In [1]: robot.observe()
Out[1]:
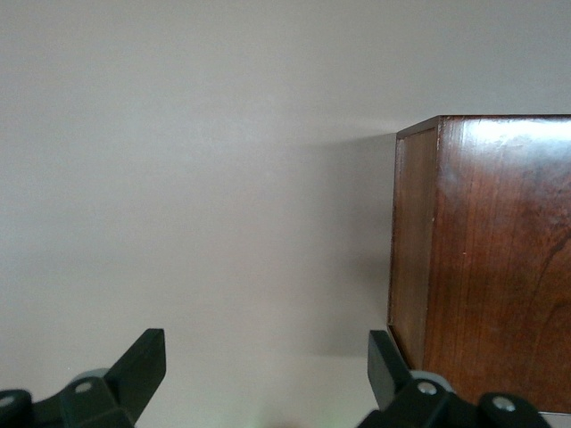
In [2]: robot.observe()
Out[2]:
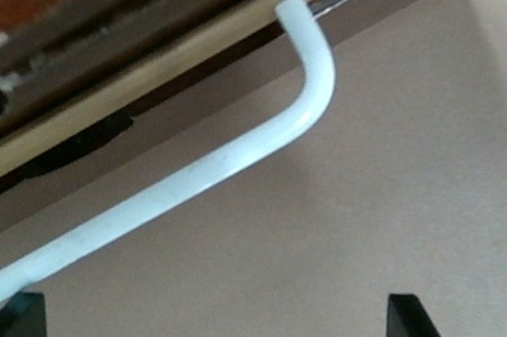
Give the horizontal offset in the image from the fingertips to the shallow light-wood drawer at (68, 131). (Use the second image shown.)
Left: 3.5 centimeters.

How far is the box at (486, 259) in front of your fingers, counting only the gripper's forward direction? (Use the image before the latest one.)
Around 22.1 centimeters.

